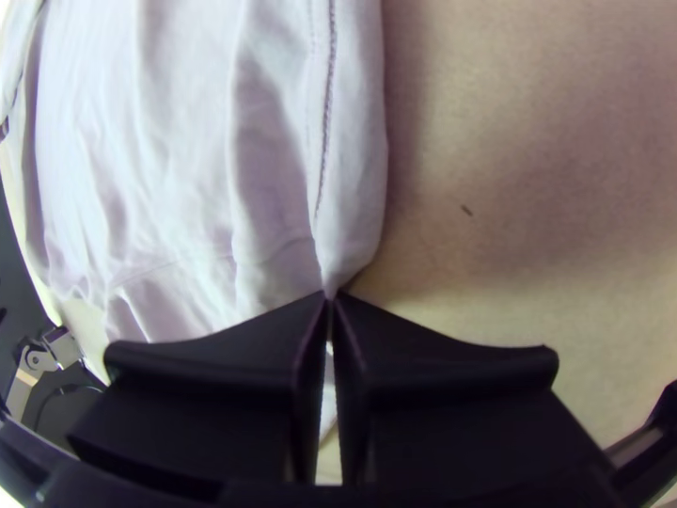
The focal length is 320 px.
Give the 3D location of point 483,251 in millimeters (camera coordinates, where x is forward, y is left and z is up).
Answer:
(88, -42, 0)

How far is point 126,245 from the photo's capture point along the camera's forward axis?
0.162 m

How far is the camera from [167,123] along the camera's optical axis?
0.116 metres

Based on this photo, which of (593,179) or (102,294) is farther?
(102,294)

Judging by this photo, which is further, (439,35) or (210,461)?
(439,35)

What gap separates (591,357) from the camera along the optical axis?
0.085 m

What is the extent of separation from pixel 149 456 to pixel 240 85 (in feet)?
0.319

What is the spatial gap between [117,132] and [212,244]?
90 millimetres

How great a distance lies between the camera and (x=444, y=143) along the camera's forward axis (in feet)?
0.262

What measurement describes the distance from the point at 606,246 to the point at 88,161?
0.264 meters

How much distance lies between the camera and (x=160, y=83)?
109 mm

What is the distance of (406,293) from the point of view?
0.343 ft

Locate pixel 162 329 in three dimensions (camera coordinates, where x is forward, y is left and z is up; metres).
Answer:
(0.162, 0.099, -0.046)

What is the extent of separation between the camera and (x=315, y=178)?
0.303ft

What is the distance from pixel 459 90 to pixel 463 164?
2.0 centimetres

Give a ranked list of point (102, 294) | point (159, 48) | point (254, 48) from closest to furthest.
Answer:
point (254, 48) < point (159, 48) < point (102, 294)

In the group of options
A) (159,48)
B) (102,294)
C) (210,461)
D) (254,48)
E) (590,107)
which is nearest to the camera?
(210,461)

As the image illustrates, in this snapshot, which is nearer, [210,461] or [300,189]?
[210,461]

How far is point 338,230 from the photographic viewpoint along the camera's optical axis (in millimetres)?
94

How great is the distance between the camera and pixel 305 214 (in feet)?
0.332

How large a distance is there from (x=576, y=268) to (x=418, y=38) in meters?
0.080

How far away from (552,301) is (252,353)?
0.287 ft

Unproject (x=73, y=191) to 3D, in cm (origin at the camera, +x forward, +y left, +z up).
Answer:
(18.8, 20.8, 4.2)
